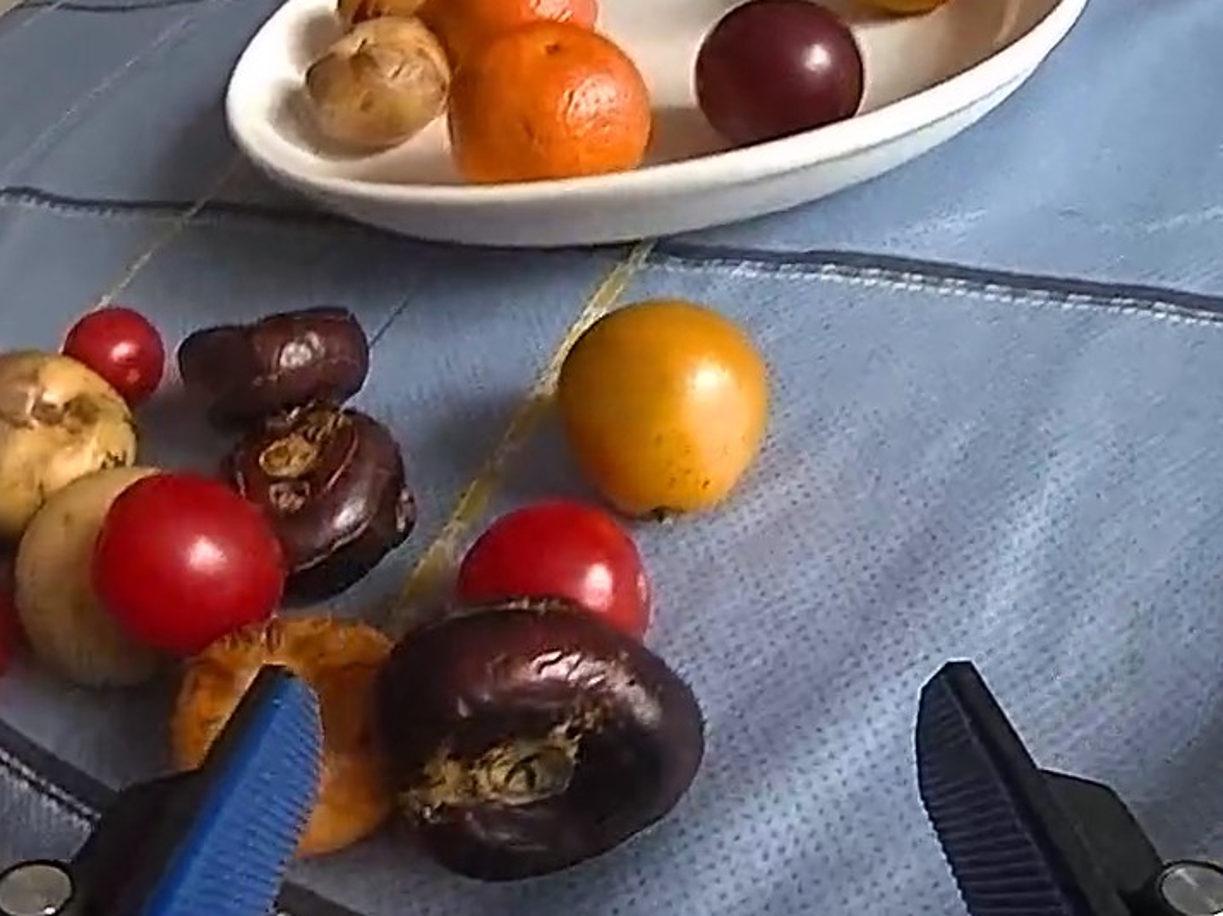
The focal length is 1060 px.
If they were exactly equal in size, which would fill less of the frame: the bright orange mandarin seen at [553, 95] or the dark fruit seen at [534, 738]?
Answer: The bright orange mandarin.
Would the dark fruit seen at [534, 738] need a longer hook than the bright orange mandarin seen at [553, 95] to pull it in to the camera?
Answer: No.
